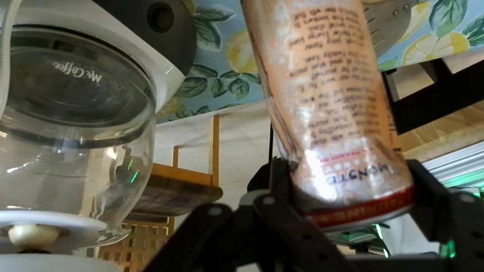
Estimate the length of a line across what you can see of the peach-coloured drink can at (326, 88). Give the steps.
Real size: about 5.2 cm
Edges: (268, 105), (380, 73)
Size in pixels = sqrt((380 - 268)^2 + (105 - 73)^2) = 116 px
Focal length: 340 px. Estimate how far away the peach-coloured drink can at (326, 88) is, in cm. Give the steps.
Distance = focal length * real size / size in pixels = 340 * 5.2 / 116 = 15.2 cm
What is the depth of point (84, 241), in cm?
25.7
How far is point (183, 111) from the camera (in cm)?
46.0
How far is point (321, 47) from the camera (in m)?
0.141
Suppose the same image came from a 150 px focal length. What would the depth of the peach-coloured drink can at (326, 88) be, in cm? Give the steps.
Distance = focal length * real size / size in pixels = 150 * 5.2 / 116 = 6.7 cm
